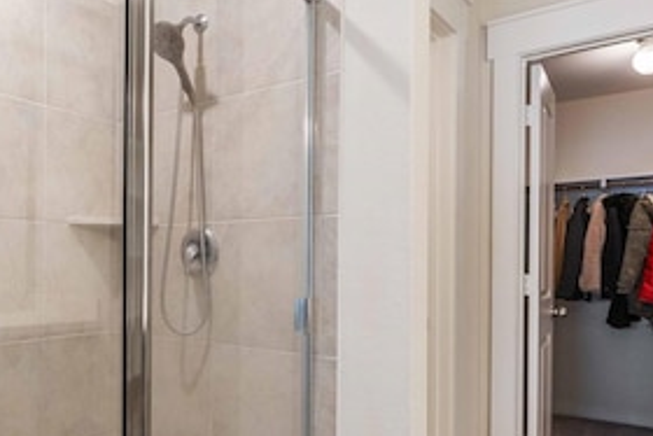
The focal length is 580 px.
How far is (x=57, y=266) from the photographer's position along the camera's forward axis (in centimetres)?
140

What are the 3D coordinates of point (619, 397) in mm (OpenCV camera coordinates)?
(2035, 1349, 4714)

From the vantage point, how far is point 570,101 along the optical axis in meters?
4.84

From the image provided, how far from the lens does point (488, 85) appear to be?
8.92 feet

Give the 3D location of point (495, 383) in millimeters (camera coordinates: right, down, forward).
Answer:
(659, 704, 2570)

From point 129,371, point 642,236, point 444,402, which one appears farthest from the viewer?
point 642,236

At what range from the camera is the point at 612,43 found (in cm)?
262

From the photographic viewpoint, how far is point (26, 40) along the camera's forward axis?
1468 millimetres

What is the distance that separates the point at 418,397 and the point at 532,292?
1271 millimetres

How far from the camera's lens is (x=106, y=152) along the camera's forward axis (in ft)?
4.11

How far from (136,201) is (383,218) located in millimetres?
664

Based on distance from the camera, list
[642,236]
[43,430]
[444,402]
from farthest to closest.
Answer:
[642,236]
[444,402]
[43,430]

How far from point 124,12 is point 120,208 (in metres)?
0.40

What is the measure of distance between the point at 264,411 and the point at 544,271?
1774 millimetres

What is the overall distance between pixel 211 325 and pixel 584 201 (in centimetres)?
383

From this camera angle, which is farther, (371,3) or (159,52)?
(371,3)

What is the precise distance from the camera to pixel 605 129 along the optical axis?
4716 millimetres

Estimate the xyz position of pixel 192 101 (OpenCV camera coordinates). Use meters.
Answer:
(-0.34, -0.28, 1.39)

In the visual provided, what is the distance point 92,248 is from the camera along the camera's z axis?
51.0 inches

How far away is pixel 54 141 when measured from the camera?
1.45 meters

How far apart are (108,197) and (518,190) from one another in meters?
1.84

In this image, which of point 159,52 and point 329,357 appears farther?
point 329,357

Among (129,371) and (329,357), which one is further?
(329,357)
